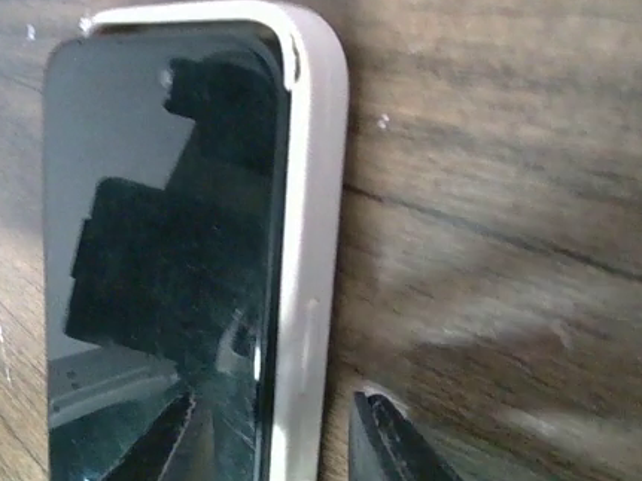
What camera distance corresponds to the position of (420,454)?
0.07m

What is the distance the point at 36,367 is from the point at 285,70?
0.535 ft

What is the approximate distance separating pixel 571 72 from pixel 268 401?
0.07m

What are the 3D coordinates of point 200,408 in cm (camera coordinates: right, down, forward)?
(-1.8, 2.5, 8.7)

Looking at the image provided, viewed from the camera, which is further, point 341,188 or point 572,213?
point 341,188

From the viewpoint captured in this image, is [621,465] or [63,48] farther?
[63,48]

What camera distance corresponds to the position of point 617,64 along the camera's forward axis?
0.07m

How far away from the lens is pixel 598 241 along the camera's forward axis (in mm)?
78

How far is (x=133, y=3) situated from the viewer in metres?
0.13

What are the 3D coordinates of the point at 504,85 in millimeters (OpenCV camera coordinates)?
(25, -22, 82)

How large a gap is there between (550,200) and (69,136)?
0.10 m

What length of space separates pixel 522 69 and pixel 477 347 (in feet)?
0.14

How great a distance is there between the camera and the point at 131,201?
113 mm

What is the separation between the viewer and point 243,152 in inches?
3.68

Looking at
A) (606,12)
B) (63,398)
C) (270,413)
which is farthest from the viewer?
(63,398)

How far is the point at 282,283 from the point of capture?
0.10 meters

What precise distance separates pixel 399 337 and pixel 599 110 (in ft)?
0.15

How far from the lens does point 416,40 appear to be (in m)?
0.09

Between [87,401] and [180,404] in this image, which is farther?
[87,401]

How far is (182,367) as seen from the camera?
0.11 m

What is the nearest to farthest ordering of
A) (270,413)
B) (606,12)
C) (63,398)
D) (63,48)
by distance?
(606,12) < (270,413) < (63,48) < (63,398)

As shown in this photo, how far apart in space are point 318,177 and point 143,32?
0.05 meters

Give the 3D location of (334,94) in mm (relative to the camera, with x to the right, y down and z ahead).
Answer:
(2, -23, 91)
